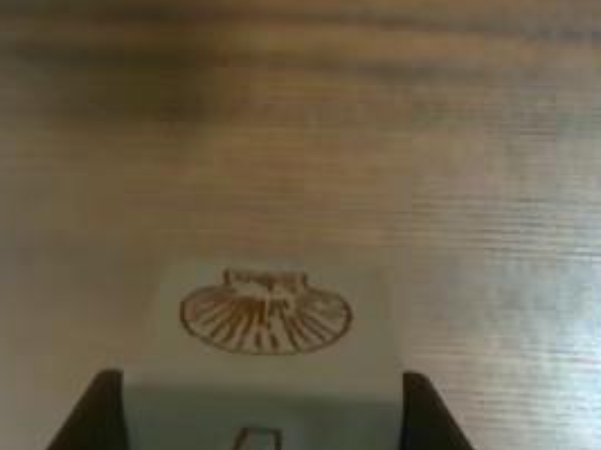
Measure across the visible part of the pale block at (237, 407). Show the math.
Physical size ≈ 2.8 cm
Opposite edges: (124, 407), (401, 407)
Size in pixels = 401 − 124 = 277 px
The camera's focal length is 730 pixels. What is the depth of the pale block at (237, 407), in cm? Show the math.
Depth = focal length × physical size ÷ size in pixels = 730 × 2.8 ÷ 277 = 7.4 cm
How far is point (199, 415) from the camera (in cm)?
7.3
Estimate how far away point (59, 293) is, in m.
0.168
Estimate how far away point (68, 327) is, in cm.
17.0
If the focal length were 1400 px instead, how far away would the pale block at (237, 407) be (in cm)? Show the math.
Depth = focal length × physical size ÷ size in pixels = 1400 × 2.8 ÷ 277 = 14.2 cm
